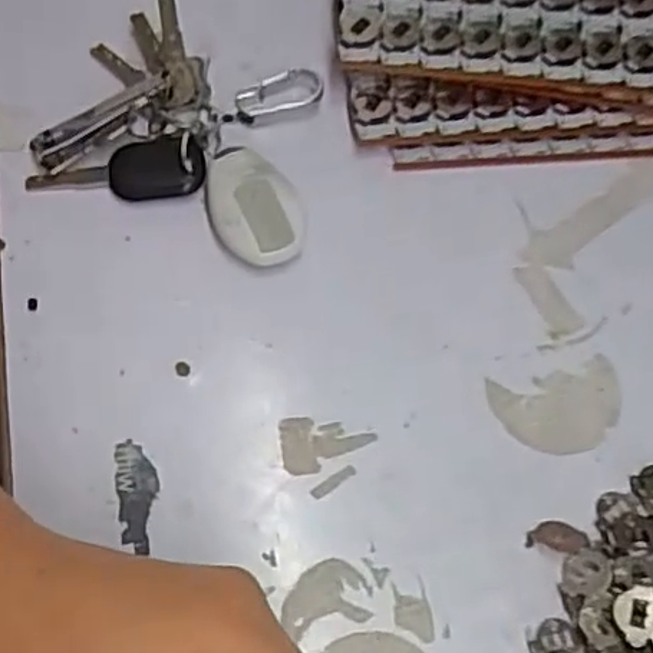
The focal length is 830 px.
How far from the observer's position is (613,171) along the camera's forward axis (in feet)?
1.323

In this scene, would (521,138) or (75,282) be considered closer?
(75,282)

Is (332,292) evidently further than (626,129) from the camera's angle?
No

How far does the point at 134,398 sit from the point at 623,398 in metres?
0.200

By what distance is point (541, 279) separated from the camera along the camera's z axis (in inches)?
14.80

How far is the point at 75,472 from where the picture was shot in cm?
31.2

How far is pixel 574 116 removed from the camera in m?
0.399

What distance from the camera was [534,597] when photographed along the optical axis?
319mm

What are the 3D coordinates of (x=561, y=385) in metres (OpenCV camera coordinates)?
(0.094, 0.025, 0.357)

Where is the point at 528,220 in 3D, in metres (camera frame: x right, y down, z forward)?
(0.087, -0.045, 0.387)

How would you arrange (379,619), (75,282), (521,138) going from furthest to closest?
(521,138) > (75,282) > (379,619)

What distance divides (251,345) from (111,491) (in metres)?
0.083

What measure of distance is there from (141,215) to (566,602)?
0.233 metres

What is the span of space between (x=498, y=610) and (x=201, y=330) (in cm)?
15.9

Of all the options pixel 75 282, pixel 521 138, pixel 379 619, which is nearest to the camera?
pixel 379 619

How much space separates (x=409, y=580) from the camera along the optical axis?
0.315 meters

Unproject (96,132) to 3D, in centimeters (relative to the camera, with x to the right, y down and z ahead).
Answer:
(-10.3, -8.5, 36.5)

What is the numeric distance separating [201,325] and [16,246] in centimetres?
8.9

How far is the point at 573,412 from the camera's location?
1.155ft

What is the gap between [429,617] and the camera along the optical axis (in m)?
0.310

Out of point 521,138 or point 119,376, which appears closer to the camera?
point 119,376

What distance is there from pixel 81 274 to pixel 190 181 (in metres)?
0.063

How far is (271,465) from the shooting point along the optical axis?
1.069 feet
